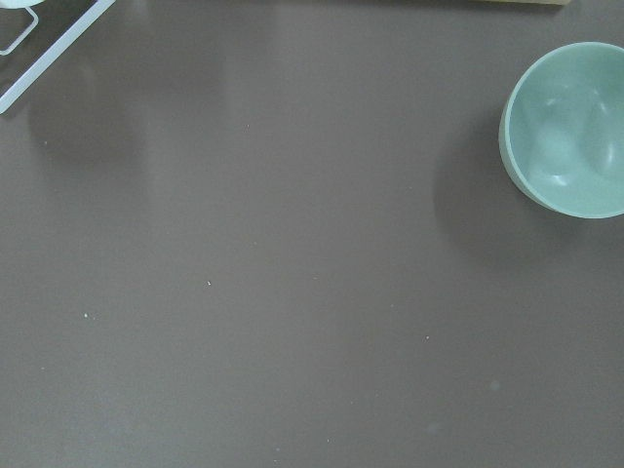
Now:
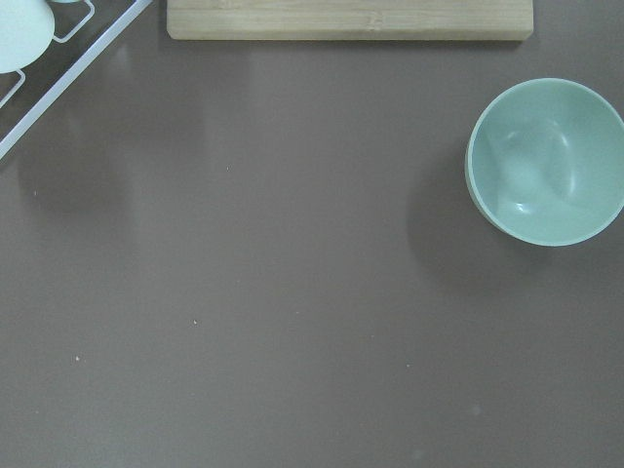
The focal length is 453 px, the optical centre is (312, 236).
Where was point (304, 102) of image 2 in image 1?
[331, 58]
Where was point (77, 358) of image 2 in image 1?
[86, 315]
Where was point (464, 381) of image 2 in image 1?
[484, 357]
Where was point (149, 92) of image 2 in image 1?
[169, 40]
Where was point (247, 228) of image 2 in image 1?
[266, 189]
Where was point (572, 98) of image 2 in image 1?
[618, 64]
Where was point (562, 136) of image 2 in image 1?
[601, 106]
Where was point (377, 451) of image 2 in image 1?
[391, 424]
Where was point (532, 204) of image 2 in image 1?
[567, 175]
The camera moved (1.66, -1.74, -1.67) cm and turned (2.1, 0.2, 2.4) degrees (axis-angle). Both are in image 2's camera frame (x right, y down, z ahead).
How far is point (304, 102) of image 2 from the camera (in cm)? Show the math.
In image 1: (331, 58)
Lens distortion: small
Corrected for the turn = (331, 58) rotated by (-2.1, -0.2, -2.4) degrees = (322, 76)
Disparity in y = 76 − 102 = -26 px
Pixels from centre = 76 − 236 = -160 px
Depth = (focal length × move down − pixels from centre × move ahead) / disparity = (453 × (-1.74) − (-160) × (-1.67)) / (-26) = (-788.22 − 267.2) / (-26) = -1055.42 / (-26) = 40.6 cm
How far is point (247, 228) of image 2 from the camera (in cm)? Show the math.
In image 1: (266, 189)
Lens distortion: small
Corrected for the turn = (266, 189) rotated by (-2.1, -0.2, -2.4) degrees = (263, 208)
Disparity in y = 208 − 228 = -20 px
Pixels from centre = 208 − 236 = -28 px
Depth = (focal length × move down − pixels from centre × move ahead) / disparity = (453 × (-1.74) − (-28) × (-1.67)) / (-20) = (-788.22 − 46.76) / (-20) = -834.98 / (-20) = 41.7 cm
